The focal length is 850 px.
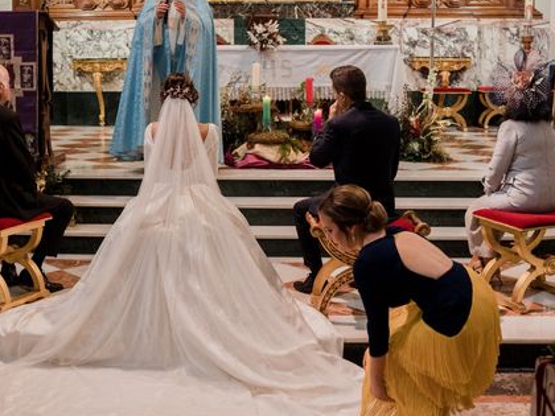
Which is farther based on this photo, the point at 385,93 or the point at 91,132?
the point at 91,132

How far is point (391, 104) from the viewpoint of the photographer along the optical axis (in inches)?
369

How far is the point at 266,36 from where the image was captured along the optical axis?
9.36 m

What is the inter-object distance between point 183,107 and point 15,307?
1.72 meters

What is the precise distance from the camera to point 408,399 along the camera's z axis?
131 inches

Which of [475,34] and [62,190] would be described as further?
[475,34]

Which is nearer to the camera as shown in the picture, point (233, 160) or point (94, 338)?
point (94, 338)

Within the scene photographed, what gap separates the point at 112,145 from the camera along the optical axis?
825cm

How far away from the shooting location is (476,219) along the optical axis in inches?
225

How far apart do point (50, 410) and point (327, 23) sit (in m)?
9.04

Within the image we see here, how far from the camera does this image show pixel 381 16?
9588 millimetres

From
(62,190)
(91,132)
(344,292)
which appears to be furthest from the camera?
(91,132)

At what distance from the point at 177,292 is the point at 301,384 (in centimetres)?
76

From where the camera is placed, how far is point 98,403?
381 centimetres

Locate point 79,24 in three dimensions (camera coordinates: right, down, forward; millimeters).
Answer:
(-2799, -2603, 11844)

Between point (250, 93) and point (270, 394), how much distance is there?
5766 mm

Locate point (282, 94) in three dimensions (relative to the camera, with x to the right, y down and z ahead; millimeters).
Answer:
(53, -1296, 9685)

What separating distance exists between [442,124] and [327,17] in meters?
3.31

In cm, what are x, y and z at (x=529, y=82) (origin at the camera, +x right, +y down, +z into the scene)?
(150, -75, 515)

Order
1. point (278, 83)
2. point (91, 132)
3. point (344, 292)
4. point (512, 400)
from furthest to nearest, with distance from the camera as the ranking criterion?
point (91, 132)
point (278, 83)
point (344, 292)
point (512, 400)

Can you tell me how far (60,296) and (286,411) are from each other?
1621 millimetres

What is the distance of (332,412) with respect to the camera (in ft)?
12.4

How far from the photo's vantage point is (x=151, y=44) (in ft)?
25.3
